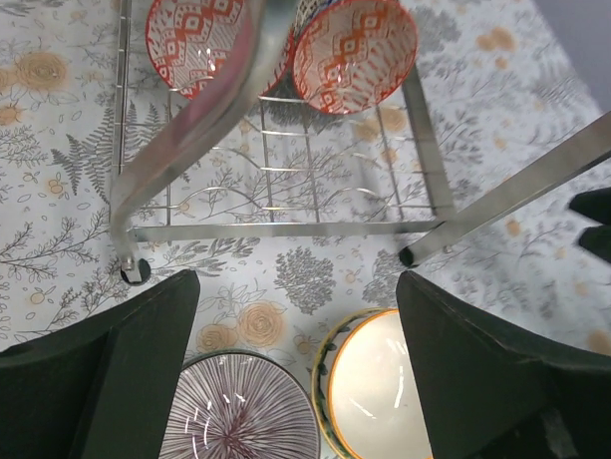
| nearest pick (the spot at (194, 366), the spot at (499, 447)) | the spot at (499, 447) |
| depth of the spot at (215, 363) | 25.9cm |
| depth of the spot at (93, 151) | 34.9cm |
